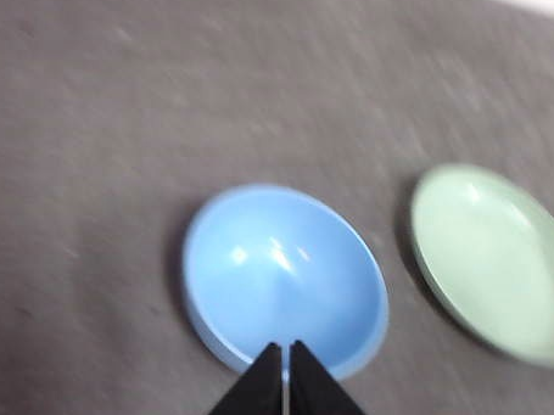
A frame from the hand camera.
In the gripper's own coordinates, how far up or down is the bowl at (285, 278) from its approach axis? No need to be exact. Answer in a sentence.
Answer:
The TCP, moving up or down in the gripper's frame to center on the bowl at (285, 278), needs to go 4 in down.
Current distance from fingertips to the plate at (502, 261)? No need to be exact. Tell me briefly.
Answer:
18 in away.
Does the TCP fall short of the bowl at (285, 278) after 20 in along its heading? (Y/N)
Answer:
N
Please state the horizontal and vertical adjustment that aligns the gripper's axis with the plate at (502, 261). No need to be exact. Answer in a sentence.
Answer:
Move the gripper 8 in right and 6 in down.
